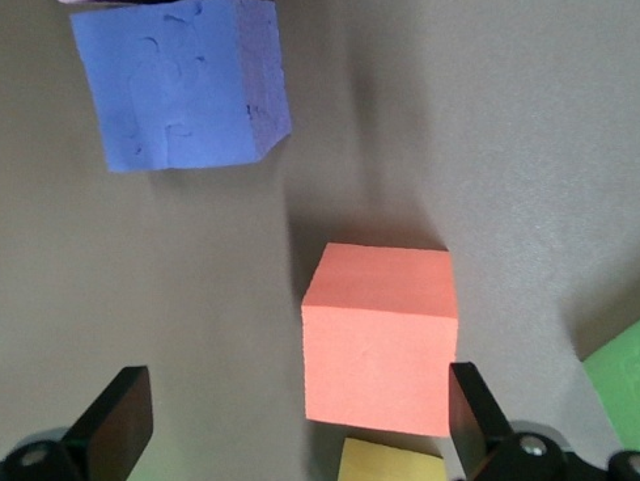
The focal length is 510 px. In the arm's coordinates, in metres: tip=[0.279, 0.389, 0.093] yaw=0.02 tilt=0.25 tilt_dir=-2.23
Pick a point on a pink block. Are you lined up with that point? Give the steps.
Pink block: at (378, 304)
Where the gripper would land: (325, 295)
Gap right in the image: about 0.022 m
Gap up in the image: about 0.000 m
Image right, in the arm's axes = (cos(yaw), sin(yaw)) = (cos(0.02), sin(0.02)) = (1.000, 0.020)
Image up, in the arm's axes = (-sin(yaw), cos(yaw)) = (-0.020, 1.000)
Move = gap right * image right + gap up * image up = 0.022 * (1.000, 0.020) + 0.000 * (-0.020, 1.000) = (0.022, 0.000) m
New position = tip + move = (0.279, 0.389) + (0.022, 0.000) = (0.301, 0.389) m
Length of the move = sqrt(0.022^2 + 0.000^2) = 0.022 m
Lined up (within 0.02 m)? 0.022 >= 0.02, so no
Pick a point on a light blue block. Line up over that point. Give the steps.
Light blue block: at (183, 75)
Where the gripper would land: (325, 295)
Gap right in the image: about -0.048 m
Gap up in the image: about 0.090 m
Image right, in the arm's axes = (cos(yaw), sin(yaw)) = (cos(0.02), sin(0.02)) = (1.000, 0.020)
Image up, in the arm's axes = (-sin(yaw), cos(yaw)) = (-0.020, 1.000)
Move = gap right * image right + gap up * image up = -0.048 * (1.000, 0.020) + 0.090 * (-0.020, 1.000) = (-0.050, 0.089) m
New position = tip + move = (0.279, 0.389) + (-0.050, 0.089) = (0.229, 0.478) m
Length of the move = sqrt((-0.050)^2 + 0.089^2) = 0.102 m
Lined up already (within 0.02 m)? 0.102 >= 0.02, so no
